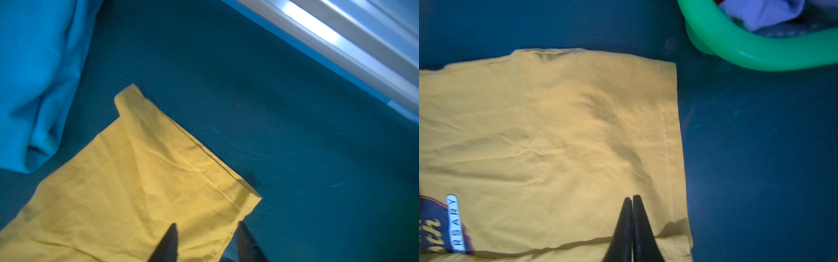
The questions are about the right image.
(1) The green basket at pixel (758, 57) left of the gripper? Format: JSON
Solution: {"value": false}
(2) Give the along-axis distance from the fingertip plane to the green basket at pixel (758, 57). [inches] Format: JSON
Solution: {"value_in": 1.4}
